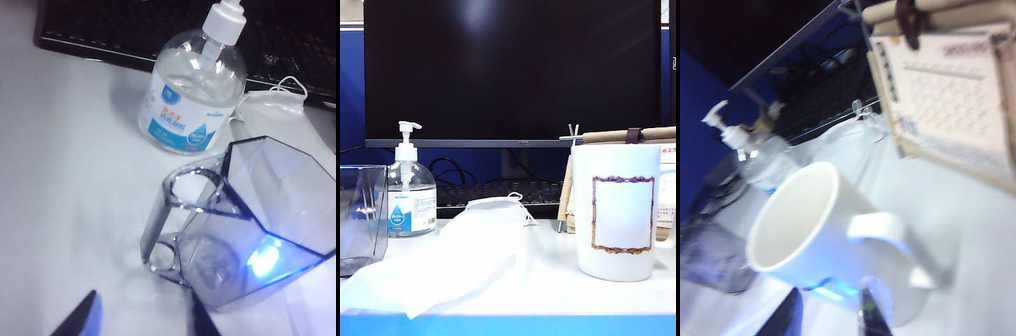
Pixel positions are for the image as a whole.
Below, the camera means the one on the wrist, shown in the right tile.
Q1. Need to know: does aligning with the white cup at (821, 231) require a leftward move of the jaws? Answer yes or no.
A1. Yes

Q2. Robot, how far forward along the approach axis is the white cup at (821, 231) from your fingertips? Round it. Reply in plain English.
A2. The forward offset of the white cup at (821, 231) from the gripper's fingertips along the gripper's pointing direction is 0.07 m.

